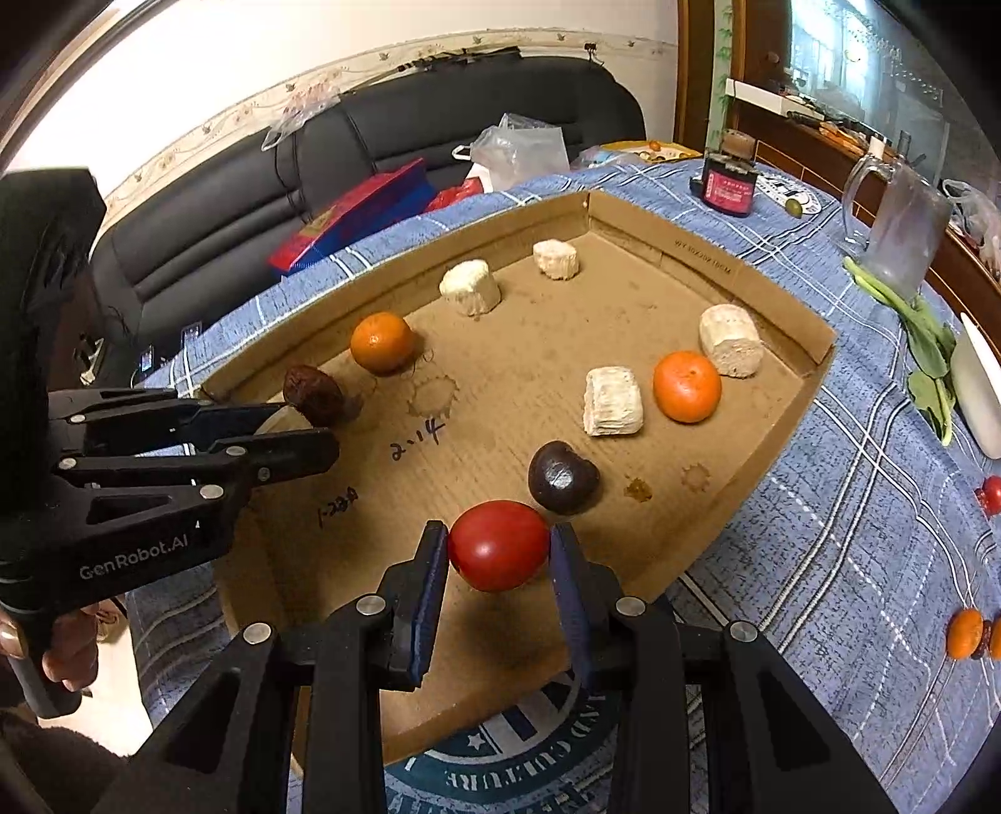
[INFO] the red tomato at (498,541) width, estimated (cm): 3.1
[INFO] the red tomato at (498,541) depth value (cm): 10.9
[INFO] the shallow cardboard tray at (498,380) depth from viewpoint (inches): 7.4
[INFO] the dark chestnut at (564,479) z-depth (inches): 5.4
